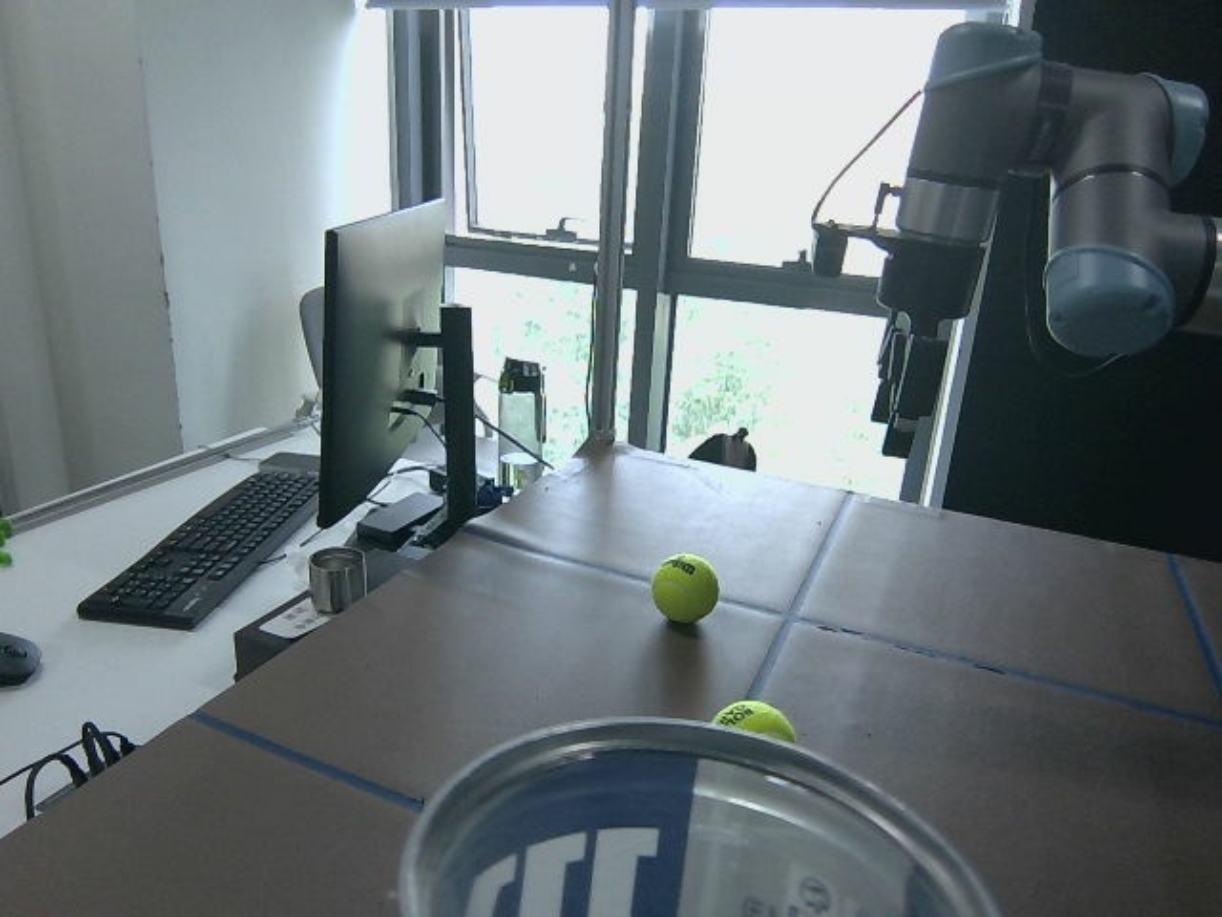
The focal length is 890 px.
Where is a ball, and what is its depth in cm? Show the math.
Location: (684, 587)
Endpoints: (685, 554), (685, 621)
Apparent size = 621 - 554 = 67 px
Physical size ≈ 6.5 cm
Depth = focal length · physical size / apparent size = 890 · 6.5 / 67 = 86.3 cm
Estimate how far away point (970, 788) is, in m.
0.677
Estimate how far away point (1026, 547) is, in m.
1.109
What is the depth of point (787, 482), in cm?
127.7
